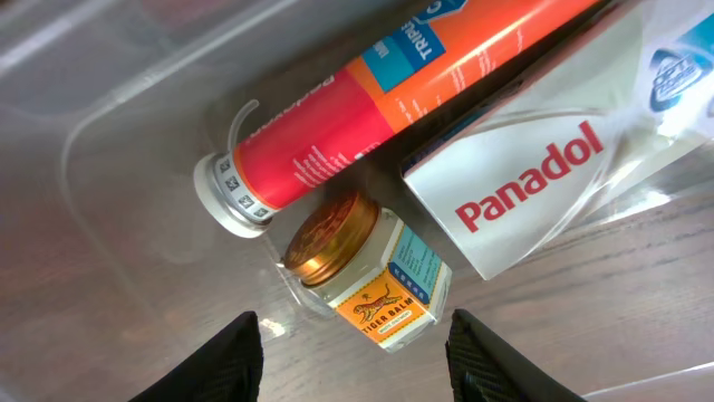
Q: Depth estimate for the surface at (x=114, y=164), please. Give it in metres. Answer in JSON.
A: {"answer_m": 0.161}
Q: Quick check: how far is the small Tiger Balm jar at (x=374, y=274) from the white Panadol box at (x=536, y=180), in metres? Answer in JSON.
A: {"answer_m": 0.060}
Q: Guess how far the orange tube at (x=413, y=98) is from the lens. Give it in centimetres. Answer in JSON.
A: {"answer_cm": 10.7}
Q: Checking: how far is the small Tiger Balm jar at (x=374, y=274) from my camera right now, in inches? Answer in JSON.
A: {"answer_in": 4.5}
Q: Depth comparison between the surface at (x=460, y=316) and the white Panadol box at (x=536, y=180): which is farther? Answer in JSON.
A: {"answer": "white Panadol box at (x=536, y=180)"}
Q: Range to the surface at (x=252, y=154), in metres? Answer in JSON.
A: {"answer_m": 0.116}
